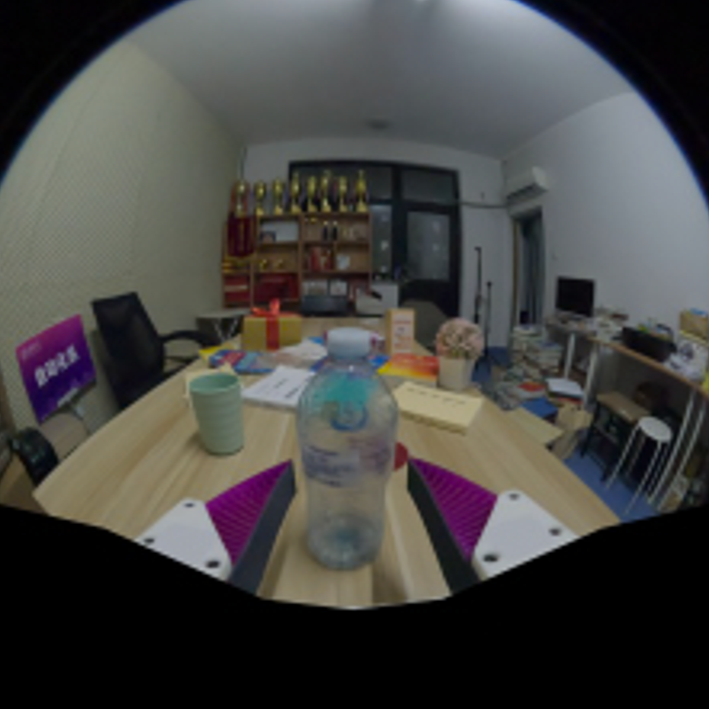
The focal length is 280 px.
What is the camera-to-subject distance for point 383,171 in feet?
10.106

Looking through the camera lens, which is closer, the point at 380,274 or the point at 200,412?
the point at 200,412

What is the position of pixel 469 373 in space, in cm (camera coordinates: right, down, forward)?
(28.5, 4.7, 65.1)

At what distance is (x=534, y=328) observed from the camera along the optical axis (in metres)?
2.179

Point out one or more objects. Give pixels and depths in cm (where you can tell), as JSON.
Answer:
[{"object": "worktop", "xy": [139, 463], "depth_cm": 29.8}, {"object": "clear water bottle", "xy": [348, 447]}]

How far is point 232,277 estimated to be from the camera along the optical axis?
124.07 inches

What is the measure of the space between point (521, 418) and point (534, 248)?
119.83 inches

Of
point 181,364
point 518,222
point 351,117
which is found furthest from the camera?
point 518,222

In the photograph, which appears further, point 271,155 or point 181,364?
point 271,155

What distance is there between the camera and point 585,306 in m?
1.882

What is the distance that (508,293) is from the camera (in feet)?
11.732

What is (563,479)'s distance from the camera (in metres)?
0.293

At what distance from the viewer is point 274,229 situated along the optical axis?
10.137ft

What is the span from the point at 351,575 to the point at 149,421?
46.2 centimetres

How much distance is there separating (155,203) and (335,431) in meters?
2.541

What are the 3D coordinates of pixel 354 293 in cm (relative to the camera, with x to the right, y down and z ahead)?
(0.0, -72.6, 328.9)

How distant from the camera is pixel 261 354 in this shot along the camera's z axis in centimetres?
84.2

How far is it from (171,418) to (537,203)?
12.398ft
